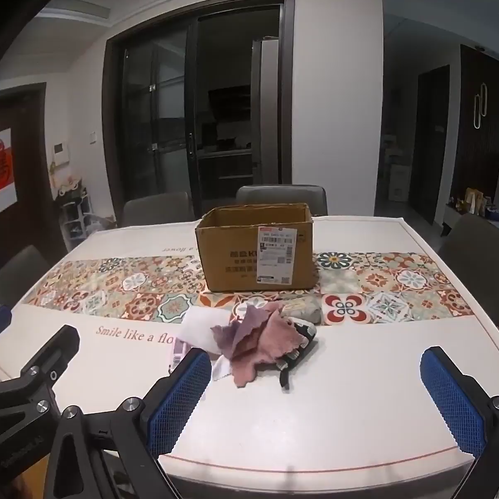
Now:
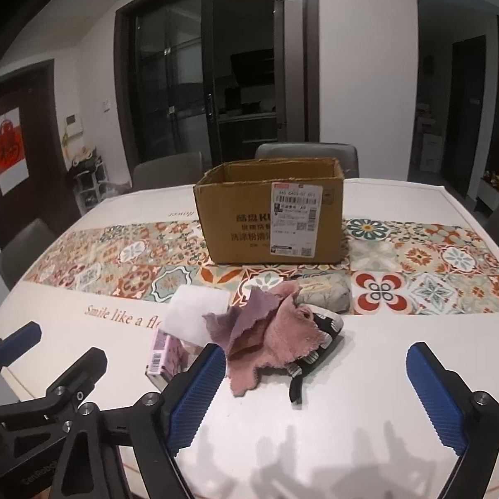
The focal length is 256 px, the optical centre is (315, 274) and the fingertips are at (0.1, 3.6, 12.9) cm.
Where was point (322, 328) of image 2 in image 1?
[301, 332]
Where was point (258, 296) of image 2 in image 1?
[253, 312]
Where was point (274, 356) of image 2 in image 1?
[267, 354]
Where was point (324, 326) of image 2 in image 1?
[302, 332]
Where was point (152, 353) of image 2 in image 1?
[172, 357]
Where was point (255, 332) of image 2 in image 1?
[252, 338]
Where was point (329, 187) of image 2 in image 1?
[302, 229]
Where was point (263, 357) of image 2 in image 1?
[258, 357]
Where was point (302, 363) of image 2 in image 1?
[287, 358]
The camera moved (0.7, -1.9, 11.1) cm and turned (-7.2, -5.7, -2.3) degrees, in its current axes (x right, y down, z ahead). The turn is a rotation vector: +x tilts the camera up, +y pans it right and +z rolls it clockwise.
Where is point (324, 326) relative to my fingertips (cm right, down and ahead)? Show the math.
Match in image 1: (302, 332)
Lens distortion: small
With the camera's turn undone = (302, 332) rotated by (7.2, 5.7, 2.3) degrees = (326, 299)
Shift in y = 299 - 326 = -27 px
Pixels from centre = 299 - 274 = 25 px
Depth = (focal length * move down - pixels from centre * move ahead) / shift = (256 * (-1.9) - 25 * 11.1) / (-27) = (-486.4 - 277.5) / (-27) = -763.9 / (-27) = 28.3 cm
Right of the camera = (x - centre x) * depth / focal length = (324 - 315) * 28.3 / 256 = 1.0 cm
Down from the camera = (y - centre y) * depth / focal length = (326 - 274) * 28.3 / 256 = 5.7 cm
From the fingertips = (right, down, depth) - fingertips = (1.0, 5.7, 28.3) - (0.1, 3.6, 12.9) = (0.9, 2.1, 15.4) cm
If I closed now, would that point be between the fingertips? no
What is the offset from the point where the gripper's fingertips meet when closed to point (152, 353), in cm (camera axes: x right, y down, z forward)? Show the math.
Match in image 1: (172, 357)
Lens distortion: too large to triangulate
Estimated depth ~ 23.5 cm
Right of the camera ~ -18.4 cm
Down from the camera ~ 8.9 cm
From the fingertips = (right, down, depth) - fingertips = (-18.4, 8.9, 23.5) - (0.1, 3.6, 12.9) = (-18.5, 5.3, 10.6) cm
If I closed now, would that point be between the fingertips? no
